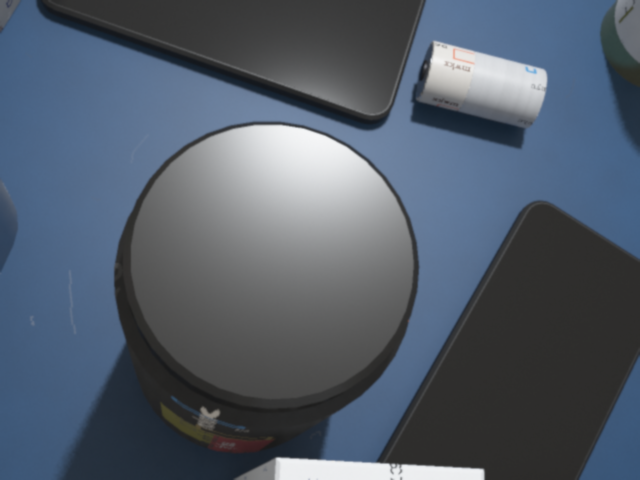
- Report the depth difference of the battery located at (x=481, y=85) with respect to the jar located at (x=263, y=283). [centimeters]
= 15.2
- I'd like the distance from the camera to the spot at (x=285, y=275). [centimeters]
= 22.3
- Find the distance between the jar located at (x=263, y=283) and the battery located at (x=481, y=85). [centimeters]
= 18.8
- Estimate how far the spot at (x=339, y=67) lies from the spot at (x=584, y=34) in the physical scene. [centimeters]
= 12.1
- What distance separates the spot at (x=339, y=67) from the camera (centimeters)?
= 38.4
